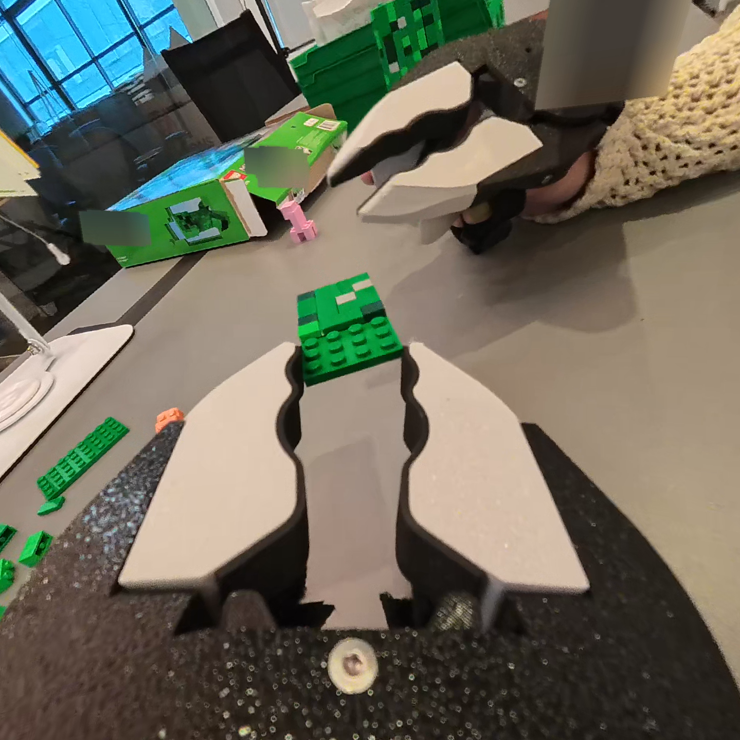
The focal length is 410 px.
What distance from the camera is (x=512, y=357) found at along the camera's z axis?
220 mm

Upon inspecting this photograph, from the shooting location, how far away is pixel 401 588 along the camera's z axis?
0.504 feet

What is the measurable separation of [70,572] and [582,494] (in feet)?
0.28

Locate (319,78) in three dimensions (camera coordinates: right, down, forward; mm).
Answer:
(-80, -443, 640)

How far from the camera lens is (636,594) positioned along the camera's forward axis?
0.06m

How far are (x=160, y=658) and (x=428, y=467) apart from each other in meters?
0.05

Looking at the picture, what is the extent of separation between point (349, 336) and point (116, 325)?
0.42 m

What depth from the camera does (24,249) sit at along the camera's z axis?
268.4 centimetres

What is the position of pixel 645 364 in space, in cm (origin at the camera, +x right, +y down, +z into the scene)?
(12.1, -0.2, 19.1)

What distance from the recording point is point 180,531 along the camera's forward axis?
0.07m

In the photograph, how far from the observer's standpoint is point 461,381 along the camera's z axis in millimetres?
109

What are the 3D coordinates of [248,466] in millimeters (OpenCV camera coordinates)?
(-24, 19, 80)

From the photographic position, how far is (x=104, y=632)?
53 mm

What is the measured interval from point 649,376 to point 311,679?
191 mm

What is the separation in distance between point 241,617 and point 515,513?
48 mm

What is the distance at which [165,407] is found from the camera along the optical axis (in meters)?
0.30

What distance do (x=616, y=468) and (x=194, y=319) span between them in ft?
1.19

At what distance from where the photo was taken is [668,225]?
25.6 centimetres
